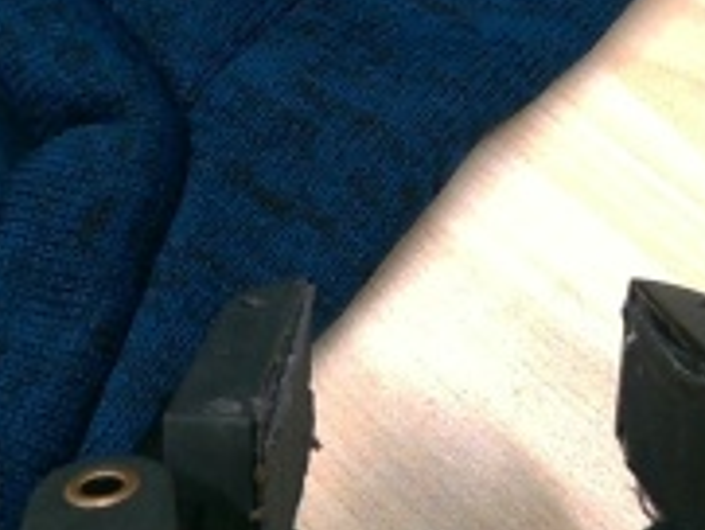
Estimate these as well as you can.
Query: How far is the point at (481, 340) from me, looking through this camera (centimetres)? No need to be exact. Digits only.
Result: 13
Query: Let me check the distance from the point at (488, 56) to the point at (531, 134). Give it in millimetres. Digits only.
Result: 16
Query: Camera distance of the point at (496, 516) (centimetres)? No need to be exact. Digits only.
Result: 12
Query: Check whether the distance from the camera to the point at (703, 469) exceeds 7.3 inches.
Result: No.
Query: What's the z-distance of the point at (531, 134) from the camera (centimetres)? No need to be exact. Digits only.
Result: 15
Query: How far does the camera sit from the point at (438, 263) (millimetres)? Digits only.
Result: 139
